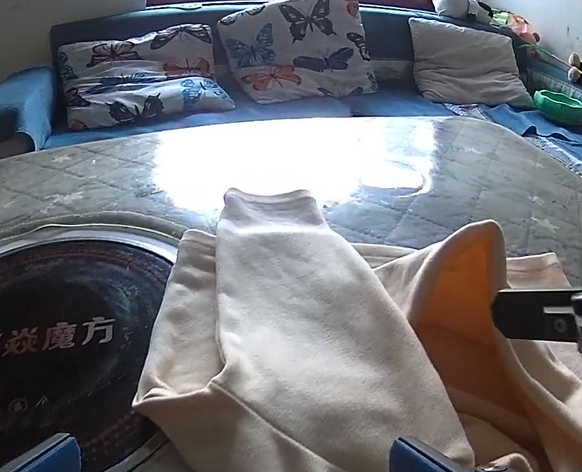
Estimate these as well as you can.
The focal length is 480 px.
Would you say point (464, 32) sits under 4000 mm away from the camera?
Yep
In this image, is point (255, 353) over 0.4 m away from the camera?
Nope
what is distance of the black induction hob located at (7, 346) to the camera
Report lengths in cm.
25.5
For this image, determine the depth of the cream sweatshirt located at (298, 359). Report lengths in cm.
23.2
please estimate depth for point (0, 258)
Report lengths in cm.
33.3
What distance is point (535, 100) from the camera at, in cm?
197.8
